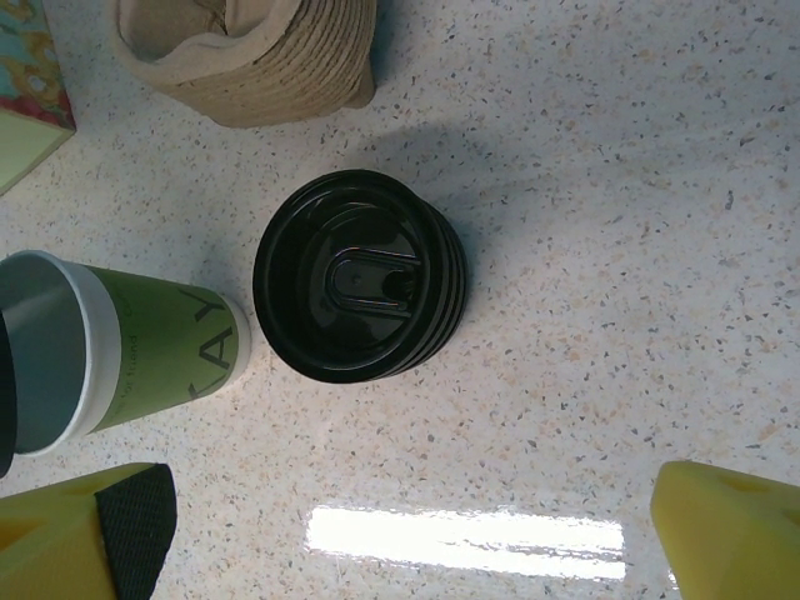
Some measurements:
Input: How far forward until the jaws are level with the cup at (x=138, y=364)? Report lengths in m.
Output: 0.111 m
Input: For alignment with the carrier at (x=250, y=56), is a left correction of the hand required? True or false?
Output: true
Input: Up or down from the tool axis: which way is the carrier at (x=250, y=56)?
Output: up
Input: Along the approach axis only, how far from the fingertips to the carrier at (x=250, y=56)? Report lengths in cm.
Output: 13.3 cm
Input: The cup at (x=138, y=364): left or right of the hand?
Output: left
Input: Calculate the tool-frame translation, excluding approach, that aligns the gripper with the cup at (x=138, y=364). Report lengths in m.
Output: 0.118 m to the left, 0.046 m down
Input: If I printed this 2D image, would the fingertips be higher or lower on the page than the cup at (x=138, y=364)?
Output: lower
